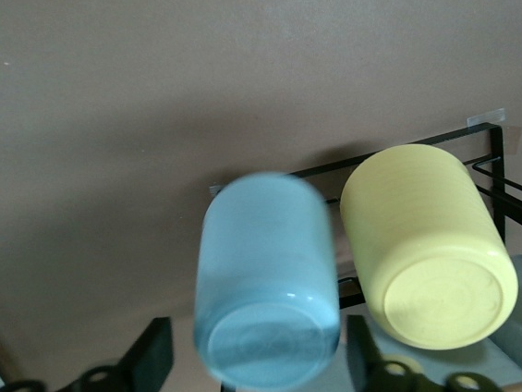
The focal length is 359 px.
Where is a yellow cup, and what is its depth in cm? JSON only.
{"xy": [428, 244], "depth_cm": 12.9}
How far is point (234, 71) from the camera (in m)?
0.253
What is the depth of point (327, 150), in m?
0.279
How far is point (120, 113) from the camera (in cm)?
25.6
